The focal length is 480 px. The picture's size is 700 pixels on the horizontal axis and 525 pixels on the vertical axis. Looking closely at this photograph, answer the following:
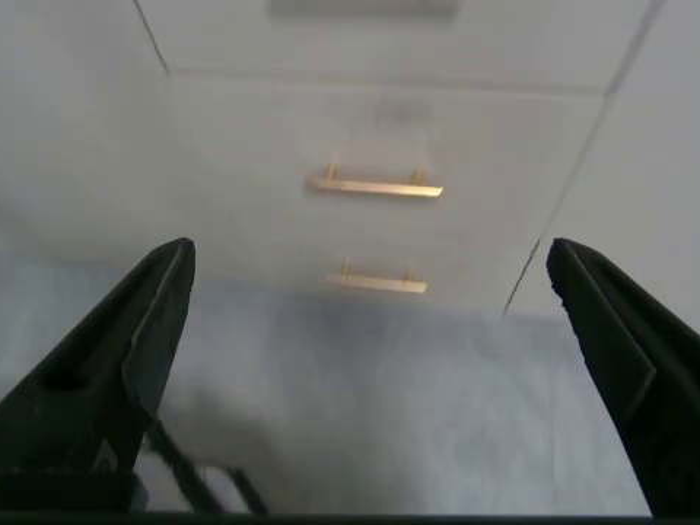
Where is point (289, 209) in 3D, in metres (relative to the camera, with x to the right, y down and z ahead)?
(-0.081, -0.070, 0.628)

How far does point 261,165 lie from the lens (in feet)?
1.818

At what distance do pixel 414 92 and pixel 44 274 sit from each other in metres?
0.888

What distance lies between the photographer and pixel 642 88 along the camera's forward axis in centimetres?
40.1

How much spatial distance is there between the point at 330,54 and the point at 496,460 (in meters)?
0.637

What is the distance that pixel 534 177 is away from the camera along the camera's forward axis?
51.1 cm

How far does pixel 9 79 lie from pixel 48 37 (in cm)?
9.7

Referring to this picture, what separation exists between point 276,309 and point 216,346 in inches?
5.02

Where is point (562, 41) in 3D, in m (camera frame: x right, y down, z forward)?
(0.166, -0.173, 0.374)

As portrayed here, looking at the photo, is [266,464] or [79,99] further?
[266,464]

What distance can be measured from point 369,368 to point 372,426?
0.099m

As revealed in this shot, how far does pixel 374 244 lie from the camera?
67.1cm

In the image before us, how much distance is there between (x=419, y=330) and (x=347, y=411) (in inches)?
7.47

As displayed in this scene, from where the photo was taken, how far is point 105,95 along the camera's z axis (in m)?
0.491

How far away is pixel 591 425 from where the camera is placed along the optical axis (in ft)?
2.483

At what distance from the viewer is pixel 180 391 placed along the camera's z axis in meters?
0.836

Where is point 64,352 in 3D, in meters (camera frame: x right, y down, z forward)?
(-0.052, 0.016, 0.086)

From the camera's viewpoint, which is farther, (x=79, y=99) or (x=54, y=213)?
(x=54, y=213)

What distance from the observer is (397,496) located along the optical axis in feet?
2.416

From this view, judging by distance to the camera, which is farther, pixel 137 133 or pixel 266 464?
pixel 266 464

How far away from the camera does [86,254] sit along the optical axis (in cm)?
84.8
